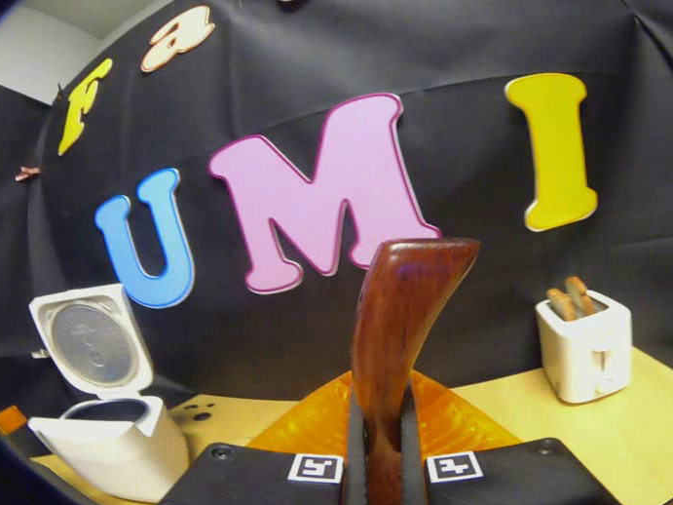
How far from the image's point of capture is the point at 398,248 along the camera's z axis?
84 millimetres

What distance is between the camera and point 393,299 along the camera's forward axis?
85mm

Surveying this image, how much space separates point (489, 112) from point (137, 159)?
727 mm

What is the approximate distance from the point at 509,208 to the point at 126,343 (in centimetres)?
75.6

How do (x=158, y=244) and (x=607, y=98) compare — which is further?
(x=158, y=244)

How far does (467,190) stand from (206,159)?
483 millimetres

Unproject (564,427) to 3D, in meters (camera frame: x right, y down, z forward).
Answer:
(0.331, 0.316, 0.306)

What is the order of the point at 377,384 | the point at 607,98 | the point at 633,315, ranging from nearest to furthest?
the point at 377,384, the point at 607,98, the point at 633,315

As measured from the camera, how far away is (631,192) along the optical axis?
365 millimetres

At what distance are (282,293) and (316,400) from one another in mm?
472

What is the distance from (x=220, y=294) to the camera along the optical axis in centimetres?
60.7

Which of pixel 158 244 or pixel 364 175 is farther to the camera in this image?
pixel 158 244

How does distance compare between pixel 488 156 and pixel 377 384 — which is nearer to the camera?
pixel 377 384

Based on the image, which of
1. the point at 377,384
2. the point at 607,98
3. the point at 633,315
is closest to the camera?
the point at 377,384

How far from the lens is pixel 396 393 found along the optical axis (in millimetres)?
94

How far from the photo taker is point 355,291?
544 millimetres

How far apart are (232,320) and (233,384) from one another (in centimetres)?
23.4

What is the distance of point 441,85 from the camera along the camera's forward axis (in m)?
0.43

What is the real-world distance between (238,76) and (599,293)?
2.799 ft

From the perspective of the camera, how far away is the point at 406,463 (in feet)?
0.23

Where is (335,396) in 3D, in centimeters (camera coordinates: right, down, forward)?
(-0.2, 6.7, 11.5)

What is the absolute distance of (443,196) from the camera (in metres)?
0.47

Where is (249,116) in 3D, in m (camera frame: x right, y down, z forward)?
(-0.171, -0.285, 0.519)
